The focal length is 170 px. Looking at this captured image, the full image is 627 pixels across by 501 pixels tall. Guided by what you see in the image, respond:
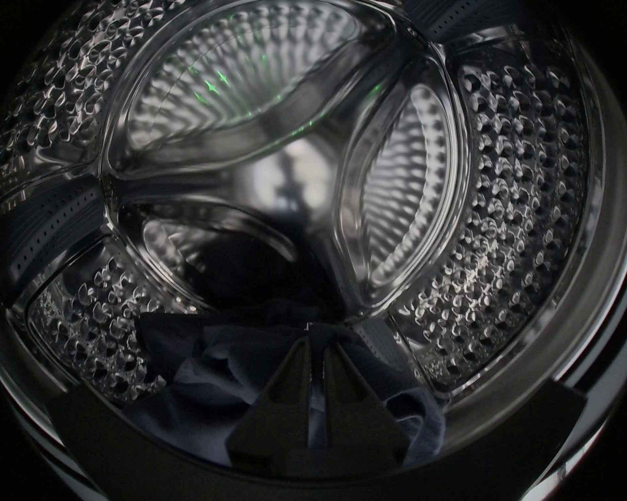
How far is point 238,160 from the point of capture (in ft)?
0.44

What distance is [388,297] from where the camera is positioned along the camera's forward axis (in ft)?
0.92

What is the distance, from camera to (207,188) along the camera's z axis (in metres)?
0.14

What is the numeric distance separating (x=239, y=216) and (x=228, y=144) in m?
0.07

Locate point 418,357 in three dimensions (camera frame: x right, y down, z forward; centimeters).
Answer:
(16.0, 16.4, 20.5)

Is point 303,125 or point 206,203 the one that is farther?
point 206,203

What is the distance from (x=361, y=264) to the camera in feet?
0.74

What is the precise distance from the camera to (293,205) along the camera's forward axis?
163mm

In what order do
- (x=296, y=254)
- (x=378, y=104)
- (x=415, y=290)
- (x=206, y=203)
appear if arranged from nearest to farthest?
(x=378, y=104) < (x=206, y=203) < (x=296, y=254) < (x=415, y=290)

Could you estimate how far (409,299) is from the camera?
25.9 cm

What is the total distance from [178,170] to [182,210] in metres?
0.04

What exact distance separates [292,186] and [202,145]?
93 mm

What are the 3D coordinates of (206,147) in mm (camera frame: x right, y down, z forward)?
(-96, -93, 123)

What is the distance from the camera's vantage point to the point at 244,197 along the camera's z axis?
154mm

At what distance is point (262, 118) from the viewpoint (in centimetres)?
11.7

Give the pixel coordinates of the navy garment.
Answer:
[196,391]

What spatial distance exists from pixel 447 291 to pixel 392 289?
95mm

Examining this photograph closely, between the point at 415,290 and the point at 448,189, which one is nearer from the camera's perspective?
the point at 448,189
